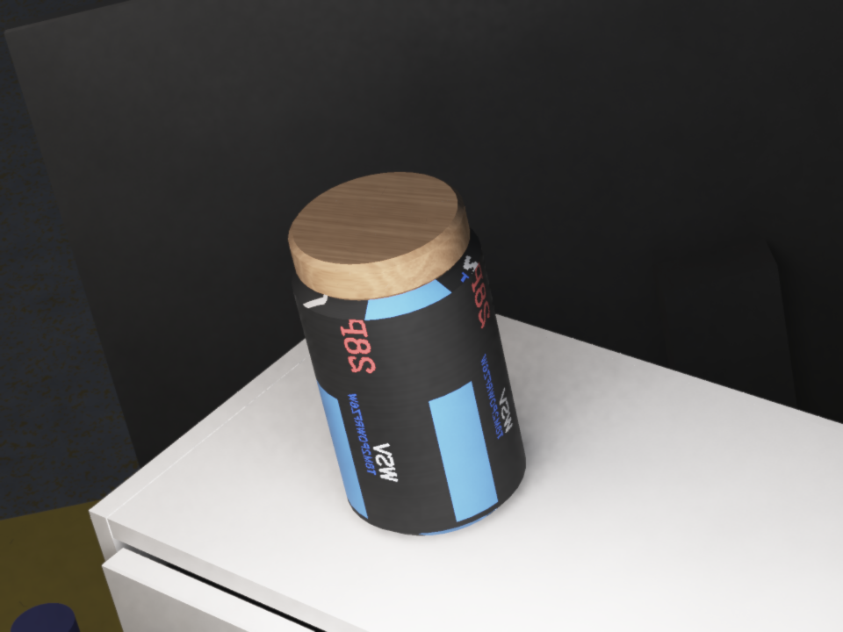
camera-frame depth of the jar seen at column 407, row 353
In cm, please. 92 centimeters.
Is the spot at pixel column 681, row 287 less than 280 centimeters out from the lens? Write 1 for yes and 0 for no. 1
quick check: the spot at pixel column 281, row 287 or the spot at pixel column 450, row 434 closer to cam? The spot at pixel column 450, row 434.
